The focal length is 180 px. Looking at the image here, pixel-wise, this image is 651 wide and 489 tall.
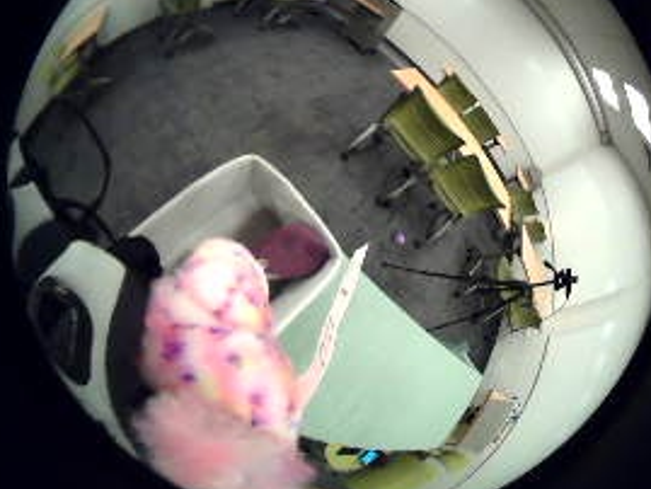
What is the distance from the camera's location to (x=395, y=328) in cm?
48.5

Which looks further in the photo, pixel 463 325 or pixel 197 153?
pixel 463 325

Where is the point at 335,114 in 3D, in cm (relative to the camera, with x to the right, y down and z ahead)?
(8.7, -130.6, 156.2)

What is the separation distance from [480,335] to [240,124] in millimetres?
3352

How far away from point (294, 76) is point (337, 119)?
81.5 centimetres

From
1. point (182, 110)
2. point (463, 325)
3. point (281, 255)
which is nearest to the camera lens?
point (281, 255)

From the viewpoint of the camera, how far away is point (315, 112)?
1494mm

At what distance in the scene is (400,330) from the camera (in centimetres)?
48.7

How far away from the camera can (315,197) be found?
4.403ft

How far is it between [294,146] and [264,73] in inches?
43.97

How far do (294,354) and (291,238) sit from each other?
27.0 centimetres

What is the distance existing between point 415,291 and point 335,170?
123.6cm

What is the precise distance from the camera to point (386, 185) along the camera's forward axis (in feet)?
5.17

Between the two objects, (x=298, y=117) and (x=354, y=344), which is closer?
(x=354, y=344)

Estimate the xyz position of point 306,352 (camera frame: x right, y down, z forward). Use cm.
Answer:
(-4.7, 25.6, 40.1)

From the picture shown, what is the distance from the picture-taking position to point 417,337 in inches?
19.70

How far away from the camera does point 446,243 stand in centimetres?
167.2

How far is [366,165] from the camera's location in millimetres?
1555

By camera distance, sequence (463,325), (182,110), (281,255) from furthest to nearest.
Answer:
(463,325) > (182,110) > (281,255)

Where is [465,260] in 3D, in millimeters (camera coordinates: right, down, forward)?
(1555, 223, 1710)

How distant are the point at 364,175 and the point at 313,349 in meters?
1.46

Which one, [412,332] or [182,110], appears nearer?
[412,332]

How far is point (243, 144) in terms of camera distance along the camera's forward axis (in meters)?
1.22
